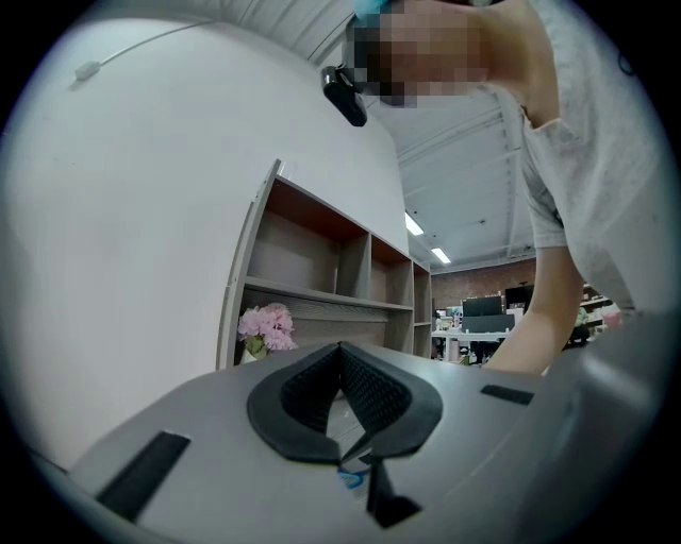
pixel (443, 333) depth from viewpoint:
2178 millimetres
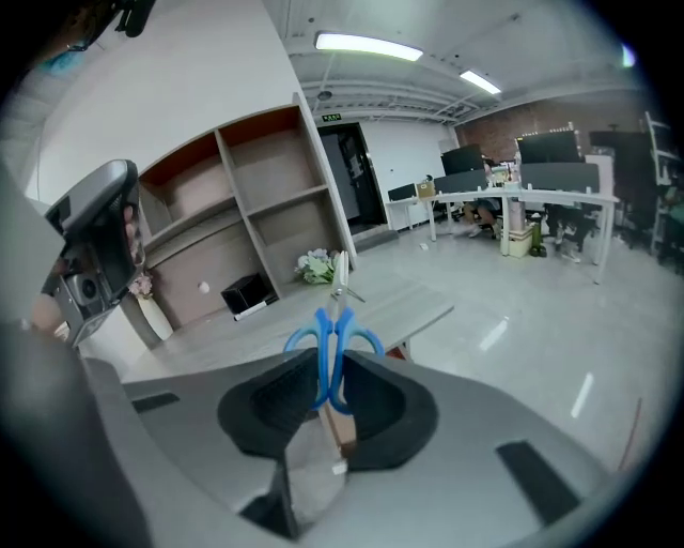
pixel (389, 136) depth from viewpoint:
2949 millimetres
